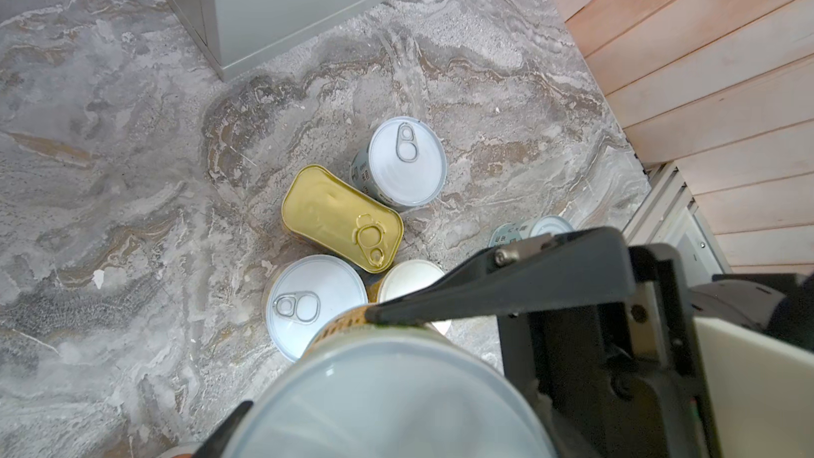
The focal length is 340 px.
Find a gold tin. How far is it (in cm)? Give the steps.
Position in the image: (330, 213)
Edge pixels: (288, 190), (398, 246)
Size in pixels = sqrt((398 - 288)^2 + (246 - 190)^2) = 123 px
True size ≈ 10.1 cm
Distance from the camera = focal length * true size / size in pixels = 340 * 10.1 / 123 = 27.9 cm
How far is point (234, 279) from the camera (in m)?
0.284
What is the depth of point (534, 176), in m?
0.434
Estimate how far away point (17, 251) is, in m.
0.233
